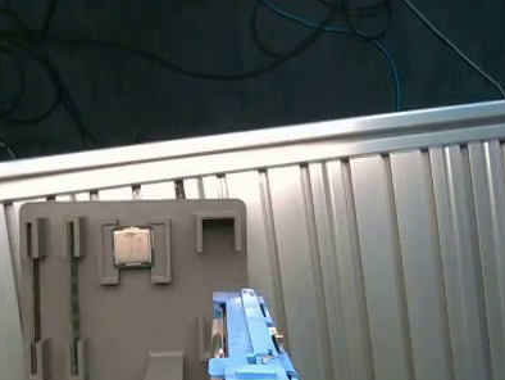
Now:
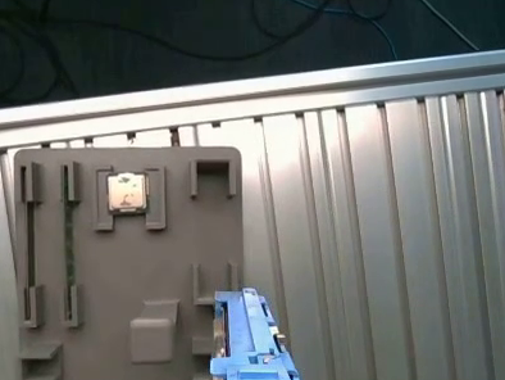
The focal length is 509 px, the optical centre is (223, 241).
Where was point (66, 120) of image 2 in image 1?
[70, 171]
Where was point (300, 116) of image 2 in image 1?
[305, 167]
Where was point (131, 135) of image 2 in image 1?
[136, 187]
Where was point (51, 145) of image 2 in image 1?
[57, 198]
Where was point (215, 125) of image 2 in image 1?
[220, 176]
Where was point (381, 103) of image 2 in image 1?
[385, 153]
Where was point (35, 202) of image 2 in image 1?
[40, 257]
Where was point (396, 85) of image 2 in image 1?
[400, 135]
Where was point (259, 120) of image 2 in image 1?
[264, 171]
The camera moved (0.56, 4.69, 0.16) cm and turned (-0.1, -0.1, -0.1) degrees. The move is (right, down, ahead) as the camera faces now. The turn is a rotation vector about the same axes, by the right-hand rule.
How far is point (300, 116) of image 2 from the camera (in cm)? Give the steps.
Same point in image 1: (305, 167)
Lens distortion: small
Corrected for the turn = (305, 167) rotated by (0.1, 0.1, 0.1) degrees = (306, 166)
Parallax in y = 166 - 116 = 50 px
Pixels from centre = 166 - 241 = -75 px
Depth = (focal length · move down - pixels from centre · move ahead) / parallax = (509 · 4.69 - (-75) · 0.16) / 50 = (2387.21 - (-12)) / 50 = 2399.21 / 50 = 48.0 cm
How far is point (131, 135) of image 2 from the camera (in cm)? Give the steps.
Same point in image 1: (136, 187)
Lens distortion: small
Corrected for the turn = (136, 187) rotated by (0.1, 0.1, 0.1) degrees = (137, 186)
Parallax in y = 186 - 135 = 51 px
Pixels from centre = 186 - 241 = -55 px
Depth = (focal length · move down - pixels from centre · move ahead) / parallax = (509 · 4.69 - (-55) · 0.16) / 51 = (2387.21 - (-8.8)) / 51 = 2396.01 / 51 = 47.0 cm
